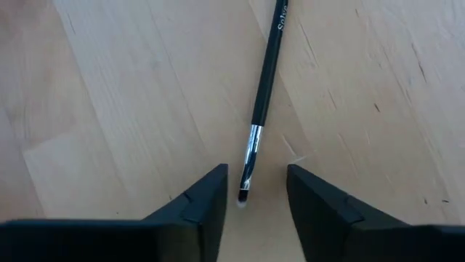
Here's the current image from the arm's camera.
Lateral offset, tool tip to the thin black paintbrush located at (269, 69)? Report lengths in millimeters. Right by 3mm
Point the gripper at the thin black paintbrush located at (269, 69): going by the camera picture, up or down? Up
